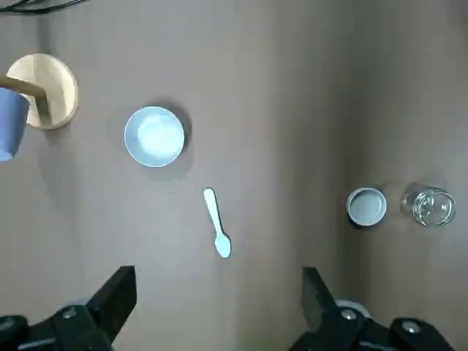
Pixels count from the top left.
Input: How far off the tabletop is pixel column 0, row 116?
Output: Its height is 15.5 cm.
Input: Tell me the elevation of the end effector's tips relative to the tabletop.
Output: The drop is 46.6 cm.
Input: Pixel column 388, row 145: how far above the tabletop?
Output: Its height is 0.0 cm.
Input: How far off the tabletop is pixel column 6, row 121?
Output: Its height is 15.0 cm.
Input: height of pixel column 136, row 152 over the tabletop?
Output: Its height is 2.6 cm.
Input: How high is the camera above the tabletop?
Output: It's 61.3 cm up.
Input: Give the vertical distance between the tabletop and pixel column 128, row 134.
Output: It's 2.9 cm up.
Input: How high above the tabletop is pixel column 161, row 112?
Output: Its height is 2.5 cm.
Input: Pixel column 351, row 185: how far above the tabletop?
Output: Its height is 0.0 cm.
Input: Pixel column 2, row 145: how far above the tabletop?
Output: Its height is 16.2 cm.
